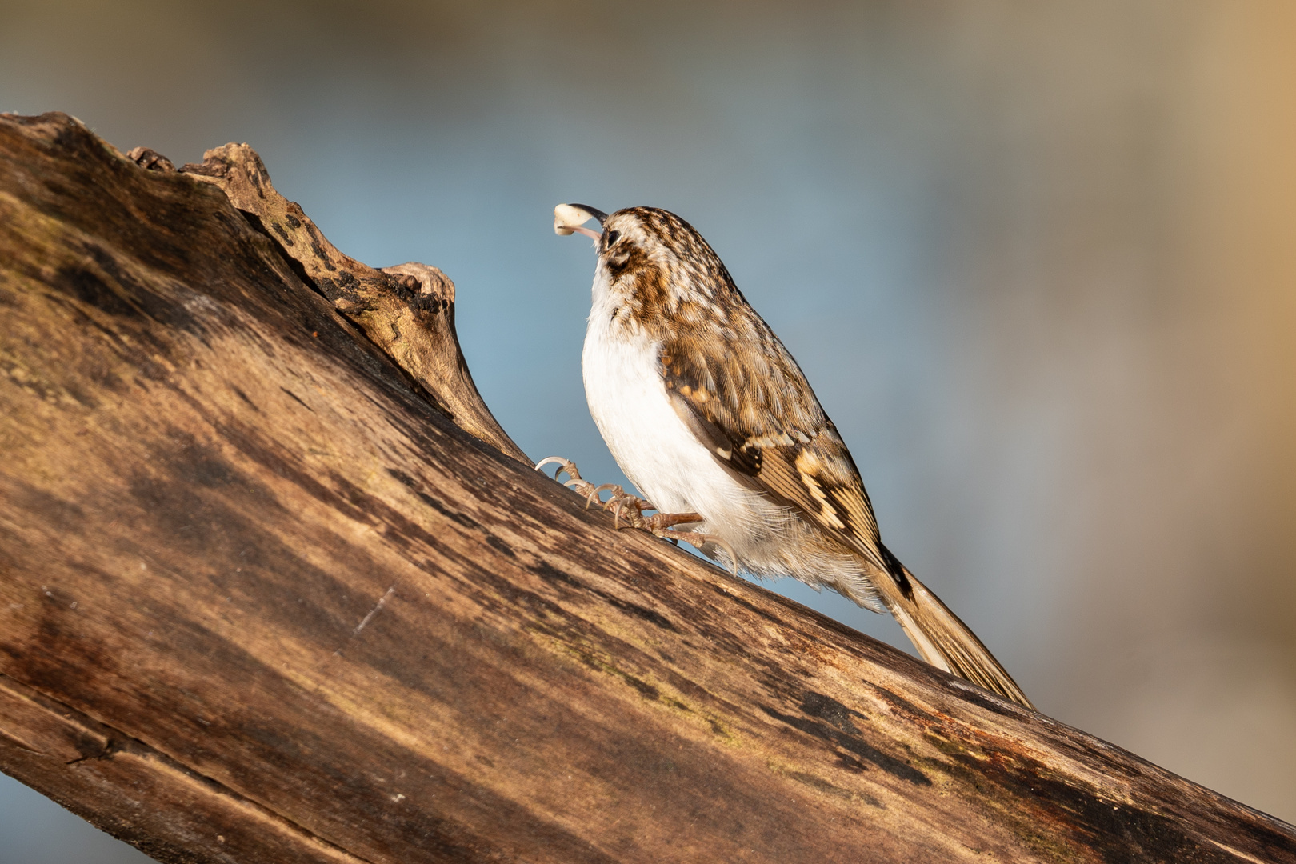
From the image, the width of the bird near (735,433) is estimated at 0.04 m.
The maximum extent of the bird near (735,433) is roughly 0.12 m.
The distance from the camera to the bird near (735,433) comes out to 0.22 m.
